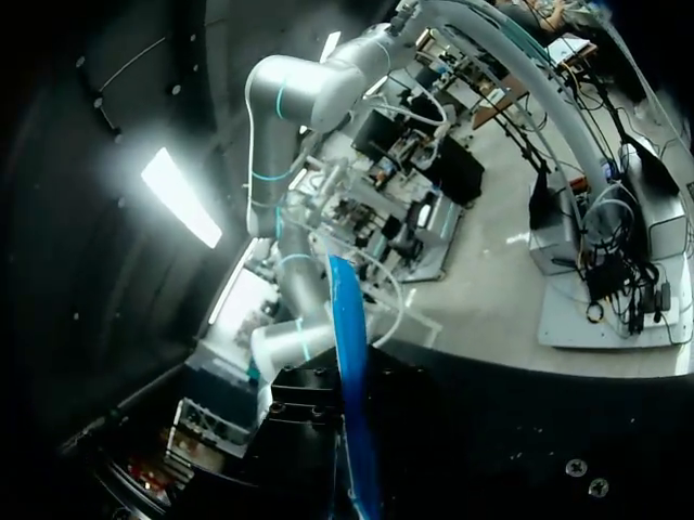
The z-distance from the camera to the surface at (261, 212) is 1.6 ft.
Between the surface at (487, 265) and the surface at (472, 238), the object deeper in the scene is the surface at (472, 238).
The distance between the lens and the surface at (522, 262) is 3.5 ft.
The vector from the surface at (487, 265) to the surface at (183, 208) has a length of 9.6 ft.
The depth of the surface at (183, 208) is 6.5 ft.
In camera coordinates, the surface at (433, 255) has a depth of 6.4 ft.
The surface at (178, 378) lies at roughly 12.1 ft from the camera.
